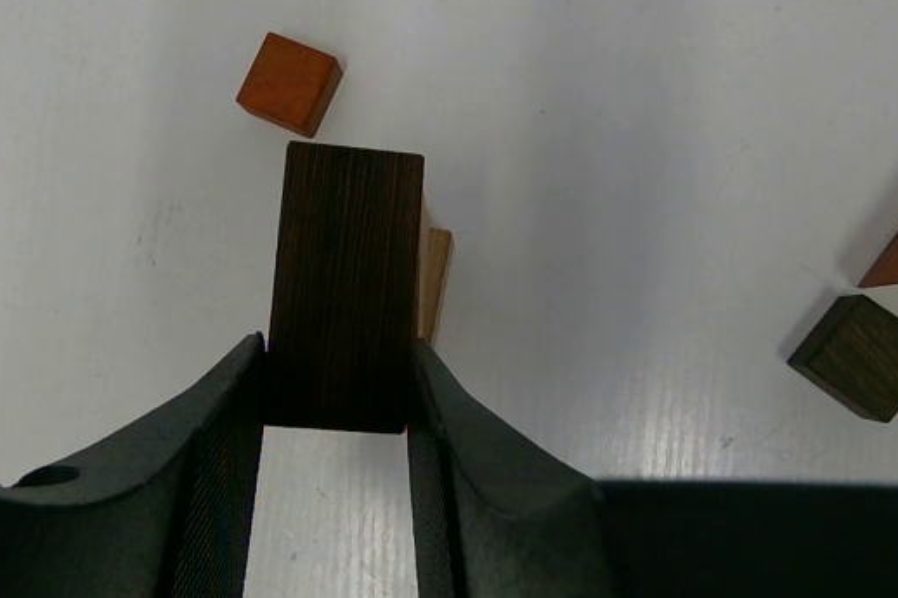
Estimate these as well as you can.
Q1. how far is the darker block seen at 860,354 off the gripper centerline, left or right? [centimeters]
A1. 16.3 cm right.

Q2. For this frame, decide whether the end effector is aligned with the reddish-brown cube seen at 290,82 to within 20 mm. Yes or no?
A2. No.

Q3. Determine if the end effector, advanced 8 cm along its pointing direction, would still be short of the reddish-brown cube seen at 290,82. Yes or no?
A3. Yes.

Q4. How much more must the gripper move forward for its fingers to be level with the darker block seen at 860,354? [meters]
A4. 0.036 m.

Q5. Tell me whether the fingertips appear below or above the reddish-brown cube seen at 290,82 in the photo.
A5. Below.

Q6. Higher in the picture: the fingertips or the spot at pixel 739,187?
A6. The spot at pixel 739,187.

